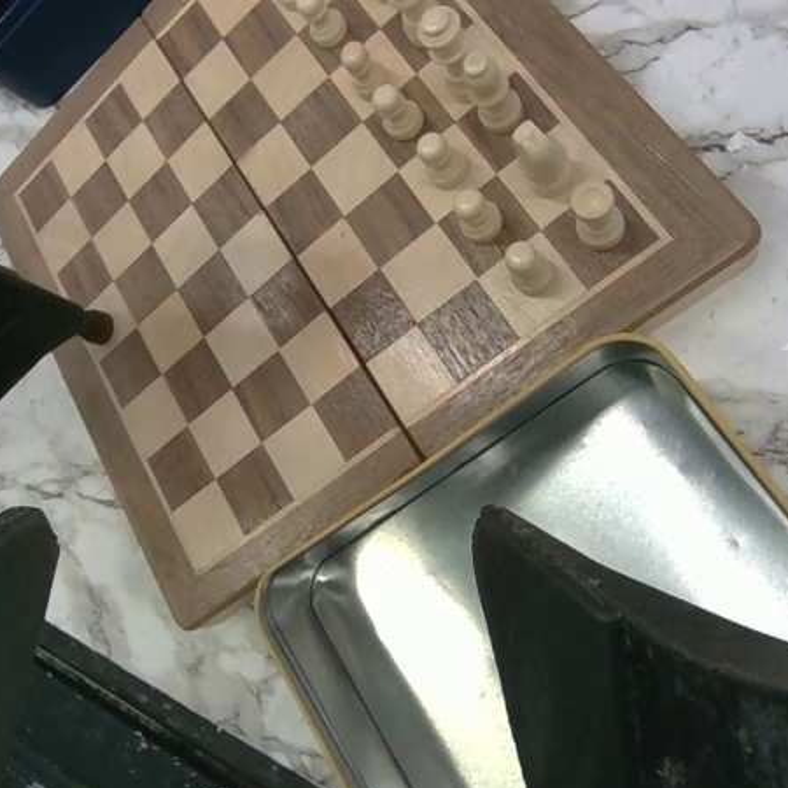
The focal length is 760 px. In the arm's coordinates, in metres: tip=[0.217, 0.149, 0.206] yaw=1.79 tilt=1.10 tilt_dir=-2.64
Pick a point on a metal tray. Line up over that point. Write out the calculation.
Metal tray: pixel (613, 459)
Spot straight below the gripper: (499, 530)
Error right in the image ≈ 0.047 m
Error up in the image ≈ 0.026 m
Image right, in the arm's axes = (cos(yaw), sin(yaw)) = (cos(1.79), sin(1.79)) = (-0.217, 0.976)
Image up, in the arm's axes = (-sin(yaw), cos(yaw)) = (-0.976, -0.217)
Move = error right * image right + error up * image up = 0.047 * (-0.217, 0.976) + 0.026 * (-0.976, -0.217) = (-0.036, 0.040) m
New position = tip + move = (0.217, 0.149) + (-0.036, 0.040) = (0.181, 0.189) m
Length of the move = sqrt((-0.036)^2 + 0.040^2) = 0.054 m
Lined up already (within 0.02 m)? 0.054 >= 0.02, so no
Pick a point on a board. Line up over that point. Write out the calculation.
Board: pixel (212, 202)
Spot straight below the gripper: (499, 530)
Error right in the image ≈ -0.122 m
Error up in the image ≈ 0.159 m
Image right, in the arm's axes = (cos(yaw), sin(yaw)) = (cos(1.79), sin(1.79)) = (-0.217, 0.976)
Image up, in the arm's axes = (-sin(yaw), cos(yaw)) = (-0.976, -0.217)
Move = error right * image right + error up * image up = -0.122 * (-0.217, 0.976) + 0.159 * (-0.976, -0.217) = (-0.129, -0.154) m
New position = tip + move = (0.217, 0.149) + (-0.129, -0.154) = (0.088, -0.005) m
Length of the move = sqrt((-0.129)^2 + (-0.154)^2) = 0.201 m
Lined up already (within 0.02 m)? 0.201 >= 0.02, so no
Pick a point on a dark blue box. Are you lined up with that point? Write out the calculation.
Dark blue box: pixel (32, 42)
Spot straight below the gripper: (499, 530)
Error right in the image ≈ -0.233 m
Error up in the image ≈ 0.274 m
Image right, in the arm's axes = (cos(yaw), sin(yaw)) = (cos(1.79), sin(1.79)) = (-0.217, 0.976)
Image up, in the arm's axes = (-sin(yaw), cos(yaw)) = (-0.976, -0.217)
Move = error right * image right + error up * image up = -0.233 * (-0.217, 0.976) + 0.274 * (-0.976, -0.217) = (-0.217, -0.287) m
New position = tip + move = (0.217, 0.149) + (-0.217, -0.287) = (0.000, -0.138) m
Length of the move = sqrt((-0.217)^2 + (-0.287)^2) = 0.360 m
Lined up (within 0.02 m)? 0.360 >= 0.02, so no
